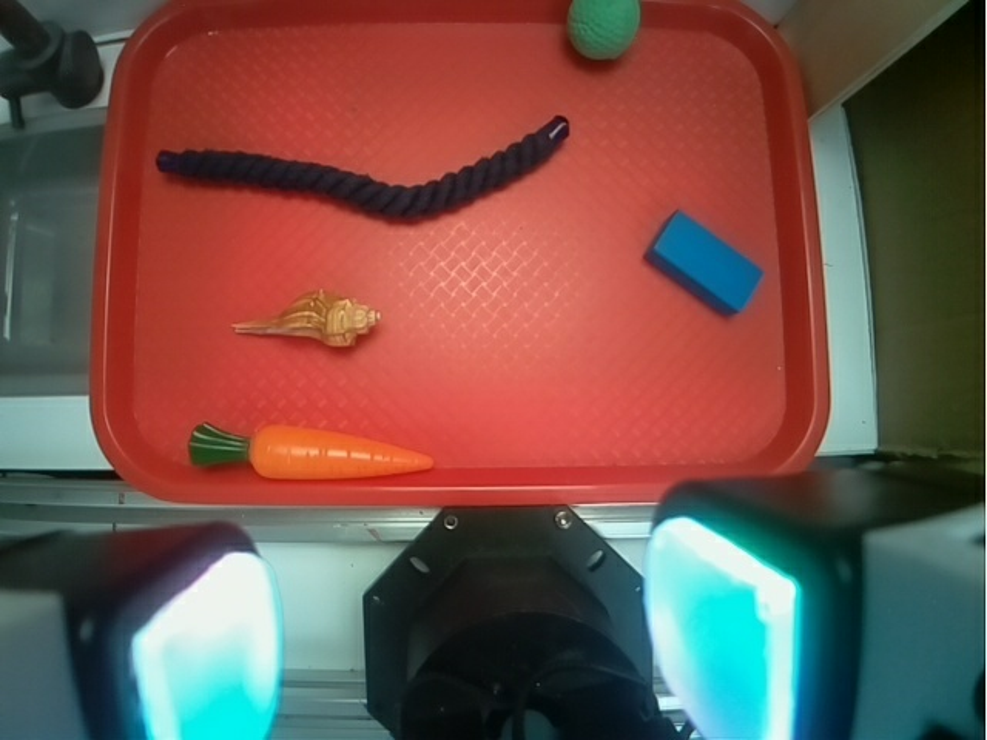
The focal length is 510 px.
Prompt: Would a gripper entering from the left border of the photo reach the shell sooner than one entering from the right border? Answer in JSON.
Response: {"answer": "yes"}

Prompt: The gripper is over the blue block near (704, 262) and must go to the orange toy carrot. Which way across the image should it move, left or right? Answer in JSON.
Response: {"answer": "left"}

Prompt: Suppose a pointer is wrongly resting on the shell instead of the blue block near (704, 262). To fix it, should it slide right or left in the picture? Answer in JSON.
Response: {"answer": "right"}

